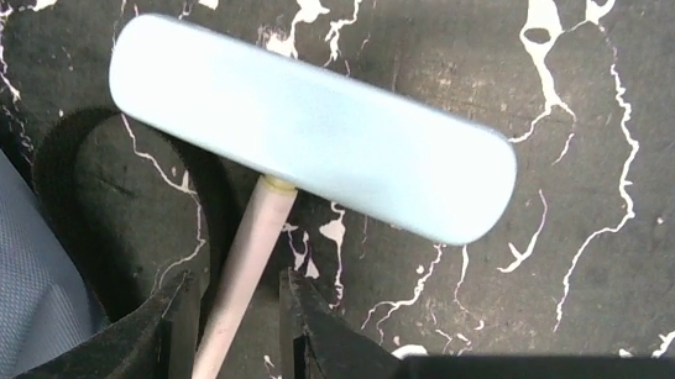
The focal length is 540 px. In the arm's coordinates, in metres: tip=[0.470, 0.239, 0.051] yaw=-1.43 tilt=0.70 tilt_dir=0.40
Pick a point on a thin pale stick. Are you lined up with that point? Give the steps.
Thin pale stick: at (254, 238)
Spot straight below the gripper: (249, 265)
Offset right in the image ≈ 0.002 m
Offset up in the image ≈ 0.009 m
Image right, in the arm's axes = (cos(yaw), sin(yaw)) = (cos(-1.43), sin(-1.43)) = (0.140, -0.990)
Image up, in the arm's axes = (-sin(yaw), cos(yaw)) = (0.990, 0.140)
Move = offset right × image right + offset up × image up = 0.002 × (0.140, -0.990) + 0.009 × (0.990, 0.140) = (0.009, -0.001) m
Target = tip + move = (0.470, 0.239) + (0.009, -0.001) = (0.479, 0.238) m
Length of the move = √(0.009² + (-0.001)²) = 0.009 m
Lined up (within 0.02 m)? 0.009 < 0.02, so yes
